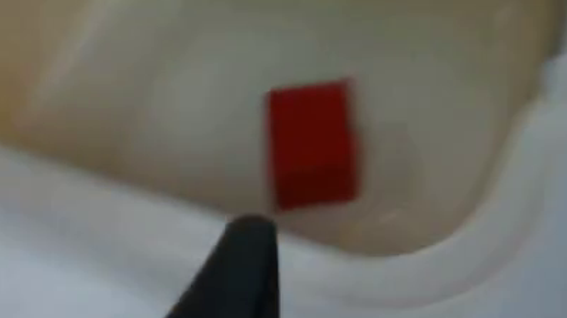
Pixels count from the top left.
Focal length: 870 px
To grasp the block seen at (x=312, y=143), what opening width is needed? 0.050 metres.
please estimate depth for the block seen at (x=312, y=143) 0.495 metres.
